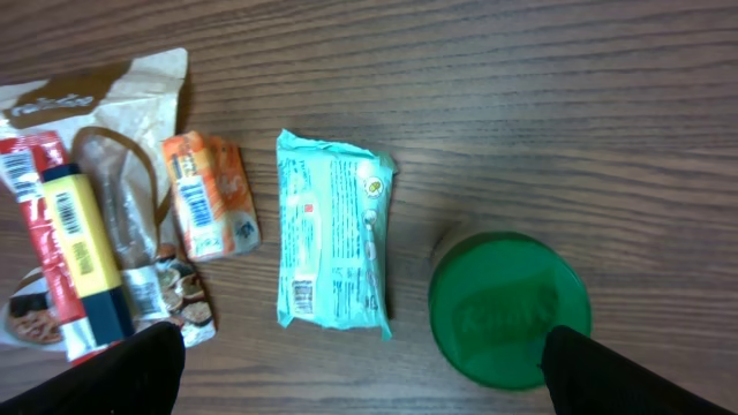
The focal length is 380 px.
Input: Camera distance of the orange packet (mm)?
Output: 218
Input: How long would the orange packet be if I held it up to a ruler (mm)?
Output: 74
